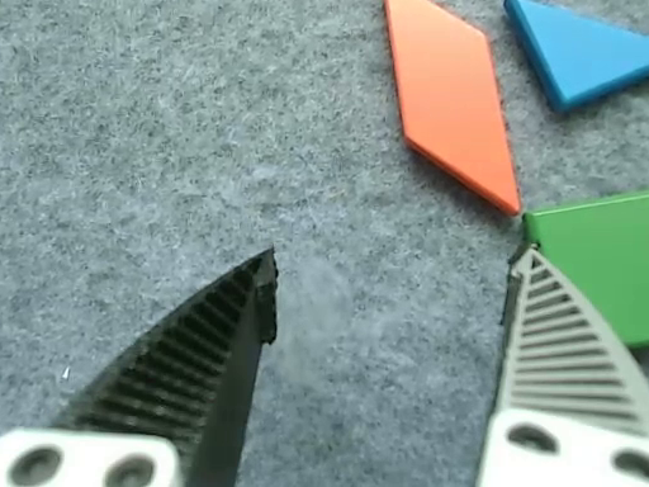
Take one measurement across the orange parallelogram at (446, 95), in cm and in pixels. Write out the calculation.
Actual size ~ 2.5 cm
Endpoints: (400, 105), (497, 85)
Size in the image = sqrt((497 - 400)**2 + (105 - 85)**2) = 99 px
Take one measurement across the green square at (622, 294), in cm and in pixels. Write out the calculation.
Actual size ~ 3.4 cm
Endpoints: (605, 199), (632, 347)
Size in the image = sqrt((632 - 605)**2 + (347 - 199)**2) = 150 px
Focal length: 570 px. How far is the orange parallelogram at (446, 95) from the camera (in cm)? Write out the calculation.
Depth = focal length * actual size / size in the image = 570 * 2.5 / 99 = 14.4 cm
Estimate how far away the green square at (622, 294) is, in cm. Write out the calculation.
Depth = focal length * actual size / size in the image = 570 * 3.4 / 150 = 12.9 cm
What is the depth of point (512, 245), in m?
0.15
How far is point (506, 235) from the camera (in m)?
0.15
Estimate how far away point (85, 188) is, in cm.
17.3
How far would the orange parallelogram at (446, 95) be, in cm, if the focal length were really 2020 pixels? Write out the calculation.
Depth = focal length * actual size / size in the image = 2020 * 2.5 / 99 = 51.0 cm
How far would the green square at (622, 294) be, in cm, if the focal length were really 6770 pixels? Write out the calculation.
Depth = focal length * actual size / size in the image = 6770 * 3.4 / 150 = 153.5 cm
